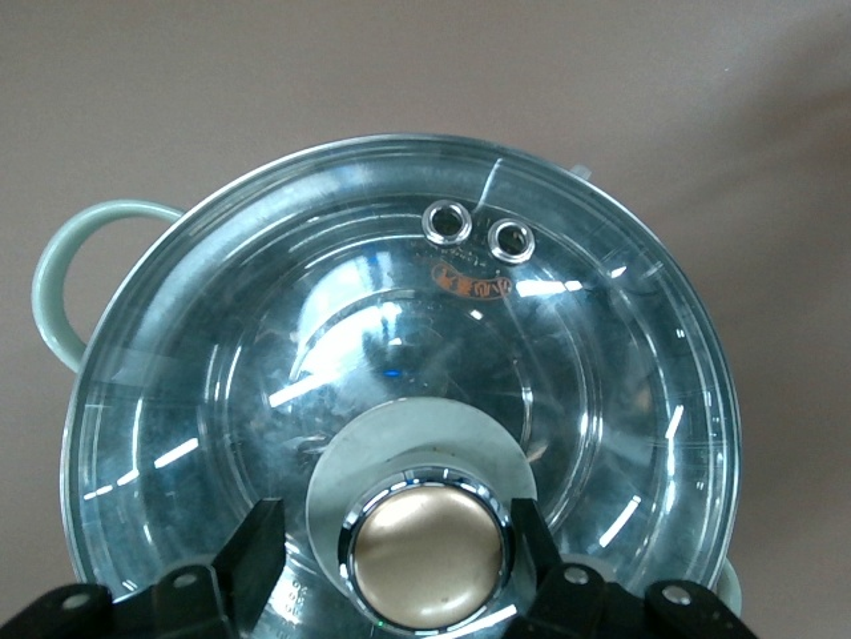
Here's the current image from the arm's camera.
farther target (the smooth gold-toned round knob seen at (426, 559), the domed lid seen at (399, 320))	domed lid
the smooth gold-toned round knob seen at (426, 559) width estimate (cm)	3.7
